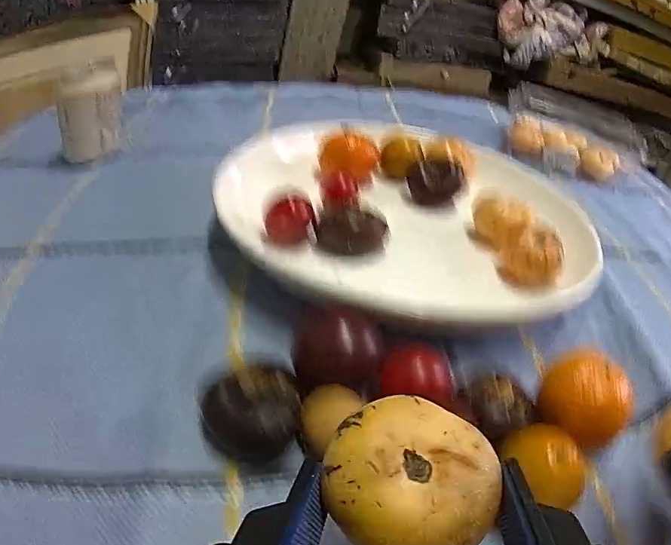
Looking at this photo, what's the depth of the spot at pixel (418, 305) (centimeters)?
20 centimeters
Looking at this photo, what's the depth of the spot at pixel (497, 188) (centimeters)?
37 centimeters
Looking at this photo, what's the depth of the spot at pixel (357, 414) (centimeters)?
11 centimeters
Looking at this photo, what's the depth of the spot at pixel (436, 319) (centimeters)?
20 centimeters
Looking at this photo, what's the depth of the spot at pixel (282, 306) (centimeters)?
25 centimeters
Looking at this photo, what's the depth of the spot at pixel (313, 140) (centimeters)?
37 centimeters
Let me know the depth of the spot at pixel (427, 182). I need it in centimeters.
33 centimeters
